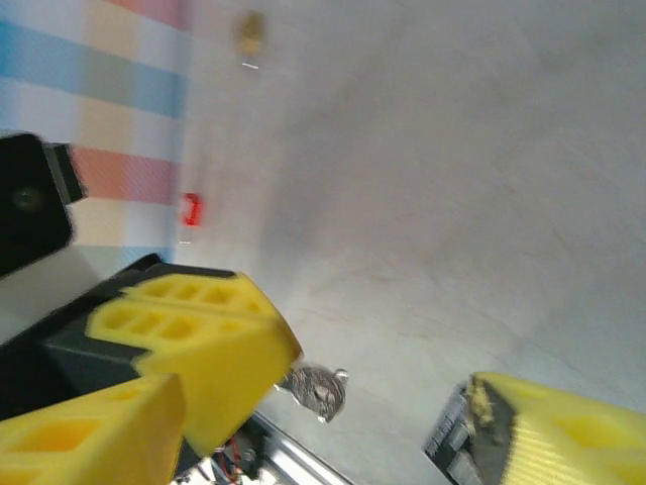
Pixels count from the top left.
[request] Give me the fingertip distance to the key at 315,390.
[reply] 3.6 cm
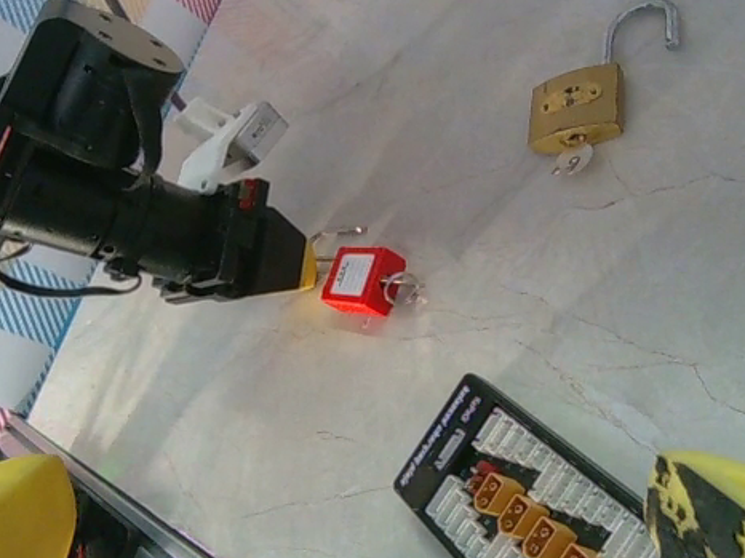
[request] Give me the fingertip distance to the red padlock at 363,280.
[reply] 28.3 cm
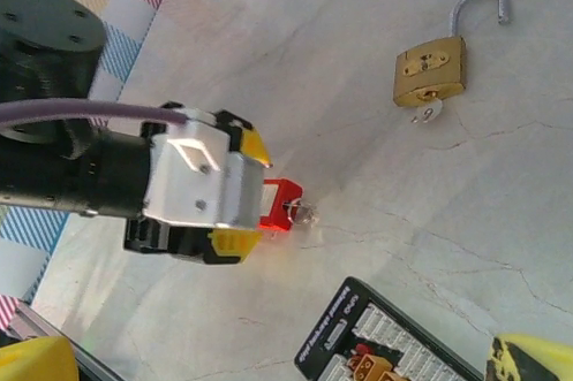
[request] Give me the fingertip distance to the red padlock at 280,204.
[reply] 26.2 cm
